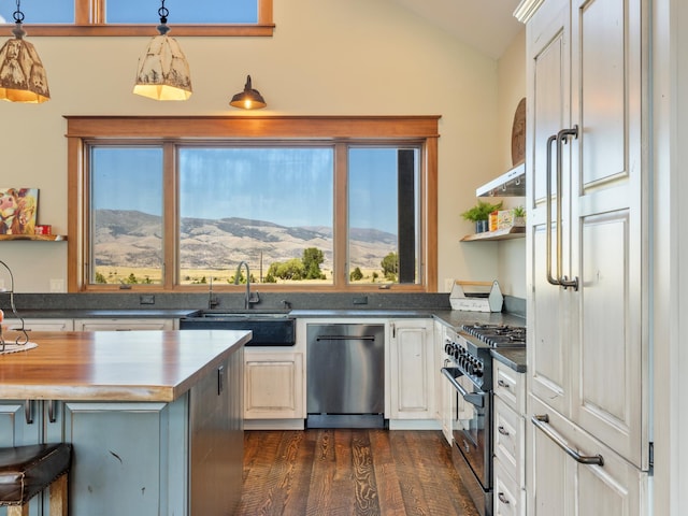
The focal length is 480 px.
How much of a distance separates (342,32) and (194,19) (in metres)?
1.32

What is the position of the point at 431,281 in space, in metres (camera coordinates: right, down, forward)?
(0.75, 0.20, 4.15)

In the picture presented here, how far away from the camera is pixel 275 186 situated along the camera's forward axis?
14.2ft

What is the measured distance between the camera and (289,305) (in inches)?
163

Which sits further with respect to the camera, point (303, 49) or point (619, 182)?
point (303, 49)

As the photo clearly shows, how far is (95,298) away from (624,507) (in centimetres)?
413

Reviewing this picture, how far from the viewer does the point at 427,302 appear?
4129 mm

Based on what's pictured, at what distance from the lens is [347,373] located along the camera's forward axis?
144 inches

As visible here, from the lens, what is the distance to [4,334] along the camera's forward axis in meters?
2.50

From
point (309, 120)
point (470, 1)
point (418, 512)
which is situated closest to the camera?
point (418, 512)

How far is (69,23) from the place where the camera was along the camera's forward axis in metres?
4.23

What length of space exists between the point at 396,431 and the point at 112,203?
10.3 ft

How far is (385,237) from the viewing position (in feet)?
14.1

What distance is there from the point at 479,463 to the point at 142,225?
134 inches

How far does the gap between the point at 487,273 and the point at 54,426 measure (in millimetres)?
3372

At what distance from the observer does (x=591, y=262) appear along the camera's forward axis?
49.5 inches

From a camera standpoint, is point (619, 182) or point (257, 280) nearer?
point (619, 182)

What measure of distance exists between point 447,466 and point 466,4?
3.26m

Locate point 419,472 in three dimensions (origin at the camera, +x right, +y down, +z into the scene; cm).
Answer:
(46, 132, 296)

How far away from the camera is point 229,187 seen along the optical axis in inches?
170

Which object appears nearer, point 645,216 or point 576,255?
point 645,216

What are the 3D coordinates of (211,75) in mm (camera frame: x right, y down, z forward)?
(-1146, -1572, 4156)

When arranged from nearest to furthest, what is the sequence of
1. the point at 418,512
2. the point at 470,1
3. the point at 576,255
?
the point at 576,255 → the point at 418,512 → the point at 470,1
